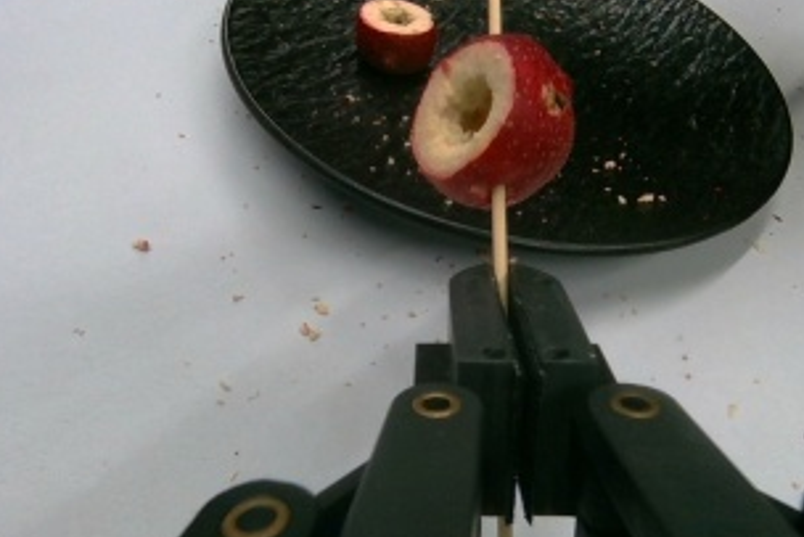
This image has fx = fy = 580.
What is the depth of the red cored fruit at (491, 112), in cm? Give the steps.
Actual size ~ 2.3 cm
Opposite edges: (491, 35), (491, 186)
Apparent size = 186 - 35 = 151 px
Depth = focal length * actual size / apparent size = 580 * 2.3 / 151 = 8.8 cm
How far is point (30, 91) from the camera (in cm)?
19.1
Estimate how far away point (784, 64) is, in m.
0.28
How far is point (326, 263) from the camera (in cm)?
16.6
